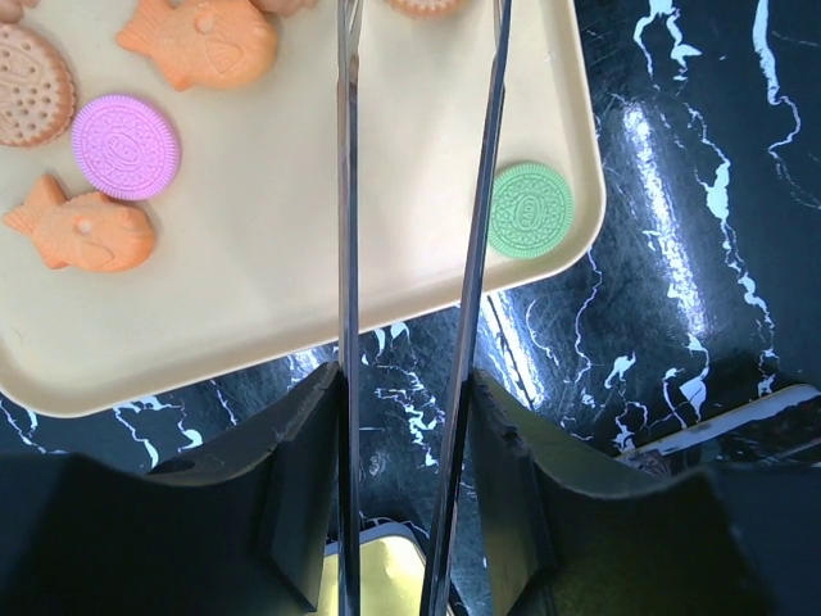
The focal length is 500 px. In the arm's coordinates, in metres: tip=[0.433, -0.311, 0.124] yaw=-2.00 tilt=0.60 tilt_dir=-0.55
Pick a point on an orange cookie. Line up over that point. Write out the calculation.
Orange cookie: pixel (35, 77)
Spot straight below the gripper: (390, 294)
Offset right in the picture ≈ -0.147 m
Offset up in the picture ≈ 0.095 m
Picture right, in the arm's axes = (cos(yaw), sin(yaw)) = (cos(-2.00), sin(-2.00)) = (-0.416, -0.909)
Picture up, in the arm's axes = (-sin(yaw), cos(yaw)) = (0.909, -0.416)
Move = offset right · picture right + offset up · picture up = -0.147 · (-0.416, -0.909) + 0.095 · (0.909, -0.416) = (0.148, 0.094) m
Goal = tip + move = (0.433, -0.311) + (0.148, 0.094) = (0.581, -0.217) m
Distance to move = √(0.148² + 0.094²) = 0.175 m
Lined up to begin with (within 0.02 m)? 0.175 ≥ 0.02, so no
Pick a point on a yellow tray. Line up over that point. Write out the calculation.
Yellow tray: pixel (235, 291)
Spot straight below the gripper: (390, 294)
Offset right in the picture ≈ -0.076 m
Offset up in the picture ≈ 0.001 m
Picture right, in the arm's axes = (cos(yaw), sin(yaw)) = (cos(-2.00), sin(-2.00)) = (-0.416, -0.909)
Picture up, in the arm's axes = (-sin(yaw), cos(yaw)) = (0.909, -0.416)
Move = offset right · picture right + offset up · picture up = -0.076 · (-0.416, -0.909) + 0.001 · (0.909, -0.416) = (0.033, 0.069) m
Goal = tip + move = (0.433, -0.311) + (0.033, 0.069) = (0.466, -0.242) m
Distance to move = √(0.033² + 0.069²) = 0.076 m
Lined up to begin with (within 0.02 m)? 0.076 ≥ 0.02, so no
